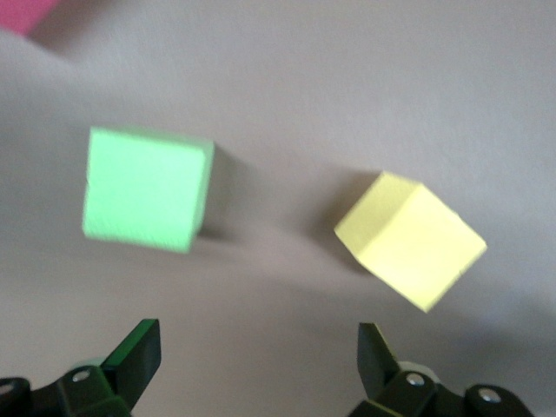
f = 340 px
Operator: whether the spot at pixel (103, 76) is farther from the viewer than the spot at pixel (25, 386)
Robot: yes
Operator: whether the spot at pixel (506, 102) is farther from the viewer than the spot at pixel (79, 372)
Robot: yes
Operator: whether the spot at pixel (215, 46) is farther from the viewer than the spot at pixel (178, 343)
Robot: no
Operator: The spot at pixel (455, 376) is how far from the camera?
Robot: around 31.0 cm
Operator: Estimate the distance that separates the spot at pixel (79, 372) and the spot at pixel (103, 76).
Robot: around 19.4 cm
Operator: How much is the distance from the spot at pixel (178, 343) to the spot at pixel (215, 46)?
Robot: around 23.0 cm
